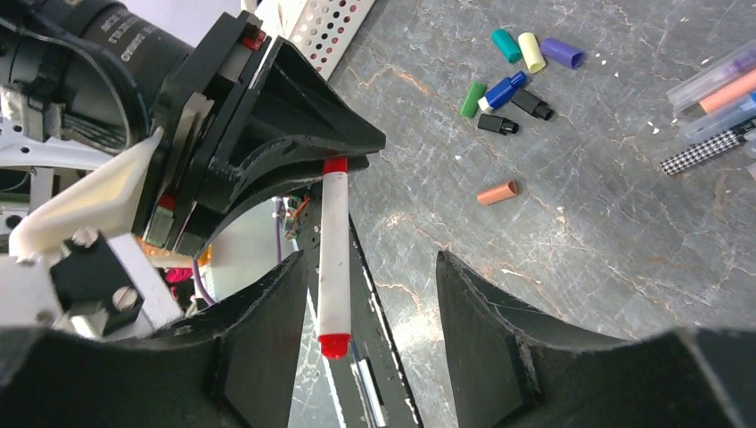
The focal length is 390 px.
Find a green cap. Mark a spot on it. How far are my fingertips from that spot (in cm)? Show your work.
Where the fingertips would meet: pixel (371, 258), depth: about 15.0 cm
Green cap: pixel (476, 91), depth: about 33.0 cm
Forward = object depth - fingertip depth = 33.0 - 15.0 = 18.0 cm
Right of the fingertips: about 8.8 cm
Down from the fingertips: about -12.3 cm
Total distance = sqrt(forward^2 + right^2 + down^2) = sqrt(18.0^2 + 8.8^2 + (-12.3)^2) = 23.5 cm
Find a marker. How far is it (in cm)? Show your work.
Location: (334, 299)
Opposite edges: (320, 258), (349, 258)
Apparent size = 349 - 320 = 29 px
True size: about 1.2 cm
Distance from the camera = focal length * true size / apparent size = 390 * 1.2 / 29 = 16.1 cm
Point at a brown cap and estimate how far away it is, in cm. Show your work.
Location: (502, 192)
Opposite edges: (479, 201), (516, 186)
Apparent size = sqrt((516 - 479)^2 + (201 - 186)^2) = 40 px
True size: about 3.2 cm
Distance from the camera = focal length * true size / apparent size = 390 * 3.2 / 40 = 31.2 cm
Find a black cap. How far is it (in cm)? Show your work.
Location: (497, 124)
Opposite edges: (479, 120), (518, 129)
Apparent size = sqrt((518 - 479)^2 + (129 - 120)^2) = 40 px
True size: about 3.3 cm
Distance from the camera = focal length * true size / apparent size = 390 * 3.3 / 40 = 32.2 cm
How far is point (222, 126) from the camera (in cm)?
13.8
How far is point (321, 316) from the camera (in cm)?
15.3
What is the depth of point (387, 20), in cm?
44.2
